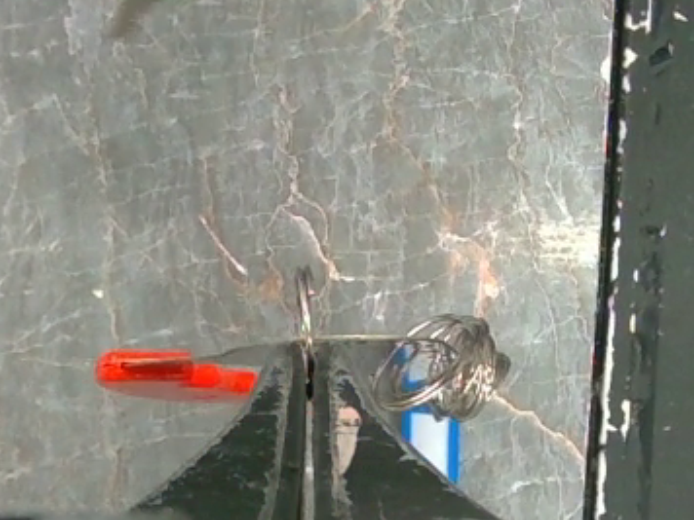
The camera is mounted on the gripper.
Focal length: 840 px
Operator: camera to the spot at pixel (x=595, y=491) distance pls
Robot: 332 mm.
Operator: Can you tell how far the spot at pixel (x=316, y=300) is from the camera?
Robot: 358 mm.
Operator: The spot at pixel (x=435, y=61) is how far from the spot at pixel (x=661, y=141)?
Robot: 102 mm.
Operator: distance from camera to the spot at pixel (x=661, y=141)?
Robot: 356 mm.
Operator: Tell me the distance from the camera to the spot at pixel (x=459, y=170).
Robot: 363 mm.
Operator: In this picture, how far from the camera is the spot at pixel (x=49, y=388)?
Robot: 362 mm.
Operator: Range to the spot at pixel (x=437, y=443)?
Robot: 337 mm.
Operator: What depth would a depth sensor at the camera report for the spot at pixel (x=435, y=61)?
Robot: 374 mm.
